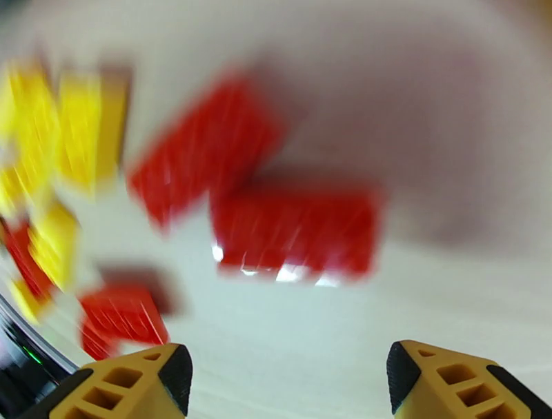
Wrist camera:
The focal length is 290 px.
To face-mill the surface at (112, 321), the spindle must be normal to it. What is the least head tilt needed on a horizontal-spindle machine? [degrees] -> Approx. 89 deg
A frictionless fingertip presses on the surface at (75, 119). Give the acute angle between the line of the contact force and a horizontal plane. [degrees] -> Approx. 89 deg
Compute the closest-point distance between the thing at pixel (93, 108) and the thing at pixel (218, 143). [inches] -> Approx. 0.7 in
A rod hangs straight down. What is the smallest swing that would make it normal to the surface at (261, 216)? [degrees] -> Approx. 0 deg
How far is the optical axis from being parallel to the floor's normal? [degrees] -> Approx. 22 deg
